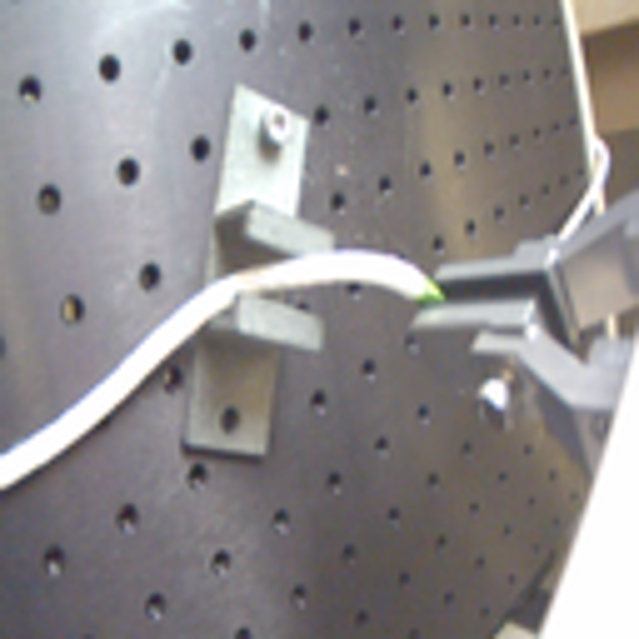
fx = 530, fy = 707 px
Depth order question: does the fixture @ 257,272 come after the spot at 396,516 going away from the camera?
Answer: no
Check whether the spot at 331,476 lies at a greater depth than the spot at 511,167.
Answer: no
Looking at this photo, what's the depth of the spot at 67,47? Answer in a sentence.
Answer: It's about 13.1 centimeters away.
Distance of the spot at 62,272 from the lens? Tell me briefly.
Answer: Roughly 13.4 centimeters from the viewpoint.
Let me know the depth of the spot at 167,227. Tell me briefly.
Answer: Roughly 15.2 centimeters.
